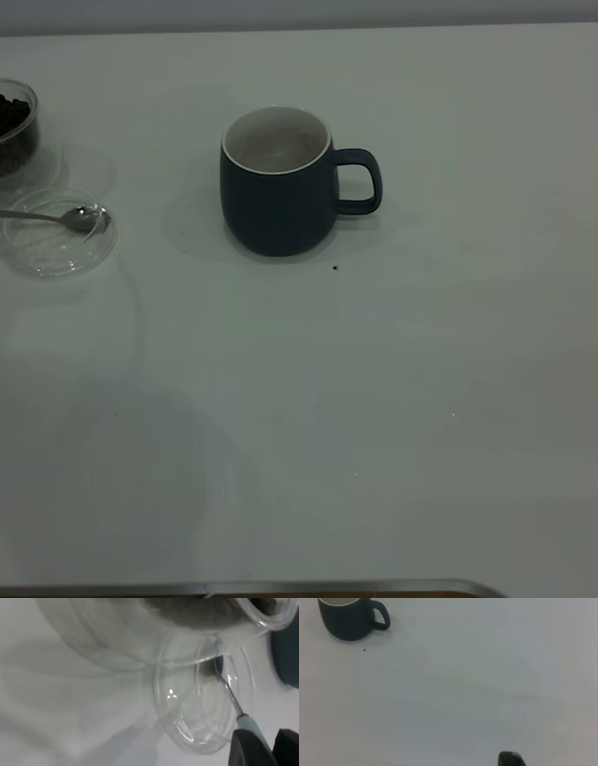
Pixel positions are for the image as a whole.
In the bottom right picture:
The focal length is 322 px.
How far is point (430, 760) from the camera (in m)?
0.474
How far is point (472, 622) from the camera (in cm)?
61.2
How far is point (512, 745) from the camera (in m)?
0.484
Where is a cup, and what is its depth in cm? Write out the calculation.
Pixel: (344, 608)
Edge pixels: (322, 617), (370, 599)
Size in the image = √((370 − 322)² + (617 − 599)²) = 51 px
Physical size ≈ 9.1 cm
Depth = focal length × physical size ÷ size in the image = 322 × 9.1 ÷ 51 = 57.5 cm
